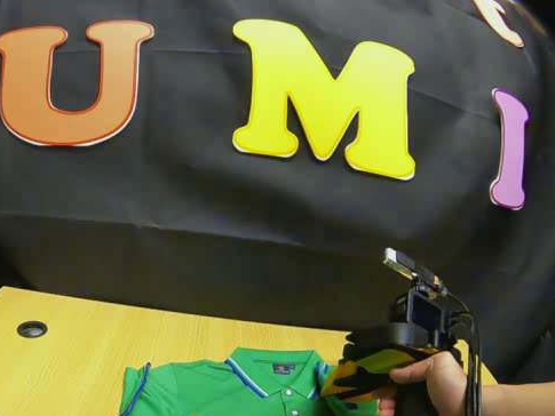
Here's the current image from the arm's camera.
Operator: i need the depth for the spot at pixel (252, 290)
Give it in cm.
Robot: It's about 66.2 cm away.
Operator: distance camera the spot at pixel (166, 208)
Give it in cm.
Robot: It's about 60.4 cm away.
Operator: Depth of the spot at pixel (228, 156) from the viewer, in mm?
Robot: Roughly 610 mm from the viewpoint.
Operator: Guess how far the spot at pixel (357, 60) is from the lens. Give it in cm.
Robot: I'd say 62.3 cm.
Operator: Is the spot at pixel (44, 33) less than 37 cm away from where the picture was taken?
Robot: No
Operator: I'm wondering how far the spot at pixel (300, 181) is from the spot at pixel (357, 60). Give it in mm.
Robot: approx 289 mm
